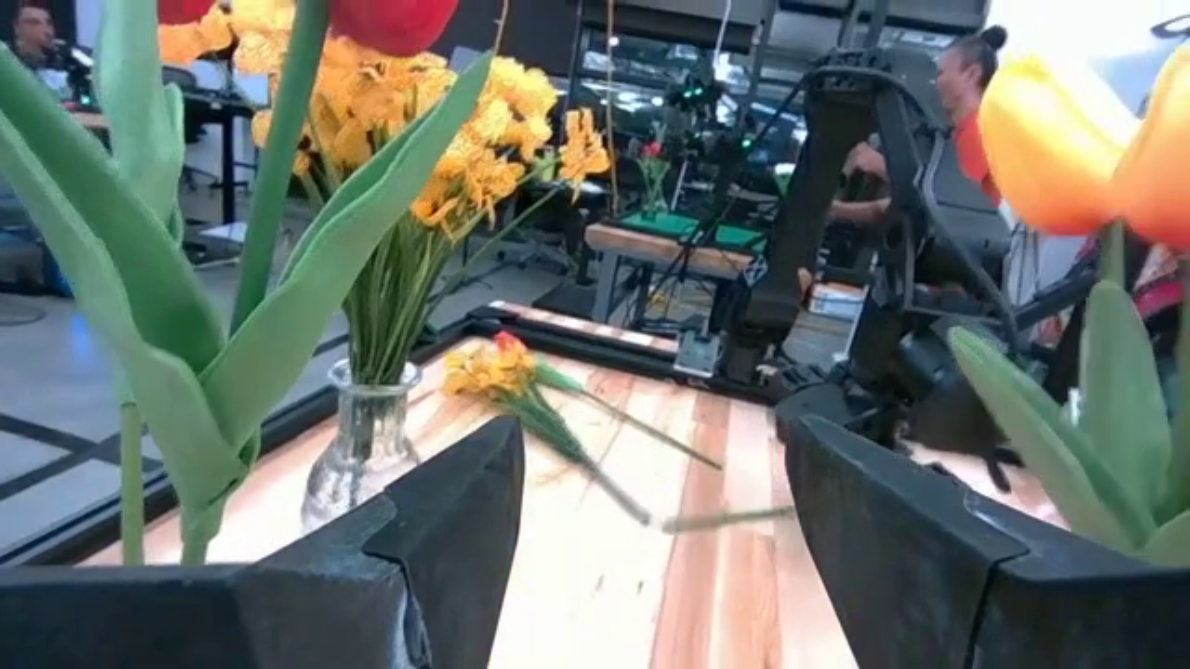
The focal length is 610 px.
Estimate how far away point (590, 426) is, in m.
0.624
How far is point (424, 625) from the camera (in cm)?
6.3
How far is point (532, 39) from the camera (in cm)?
479.7
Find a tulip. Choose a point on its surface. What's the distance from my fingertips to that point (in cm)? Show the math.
Where the fingertips would meet: pixel (657, 445), depth: about 11.0 cm
Tulip: pixel (1055, 119), depth: about 13.8 cm
Forward = object depth - fingertip depth = 13.8 - 11.0 = 2.8 cm
Right of the fingertips: about 9.5 cm
Down from the fingertips: about -7.0 cm
Straight-line distance = sqrt(forward^2 + right^2 + down^2) = sqrt(2.8^2 + 9.5^2 + (-7.0)^2) = 12.1 cm
